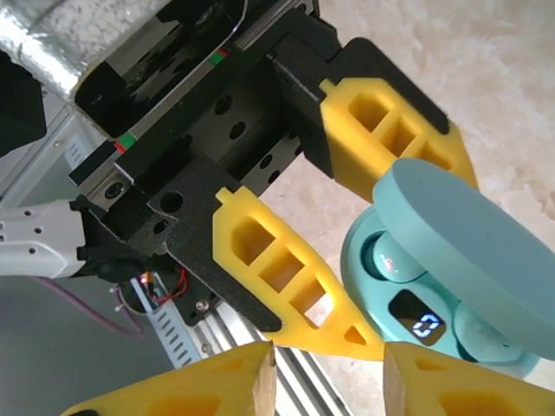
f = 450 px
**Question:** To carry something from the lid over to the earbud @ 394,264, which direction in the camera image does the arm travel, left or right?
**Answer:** Left

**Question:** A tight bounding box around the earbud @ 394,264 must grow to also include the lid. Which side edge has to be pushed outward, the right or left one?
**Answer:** Right

